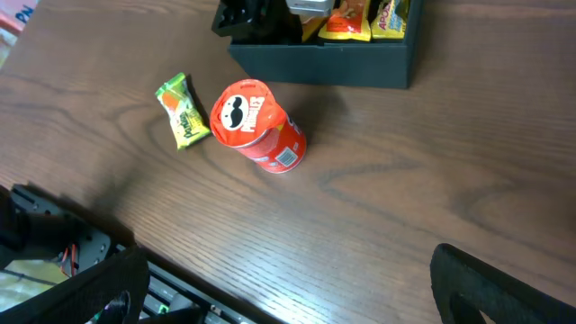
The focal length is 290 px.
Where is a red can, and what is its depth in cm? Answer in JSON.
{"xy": [253, 126], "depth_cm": 27.2}
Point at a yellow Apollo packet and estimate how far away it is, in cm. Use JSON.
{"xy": [389, 25], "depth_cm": 32.9}
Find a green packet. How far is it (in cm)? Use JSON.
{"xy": [173, 94], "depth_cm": 43.7}
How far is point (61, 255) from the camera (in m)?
0.399
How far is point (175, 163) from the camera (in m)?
0.423
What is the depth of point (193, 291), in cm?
33.0
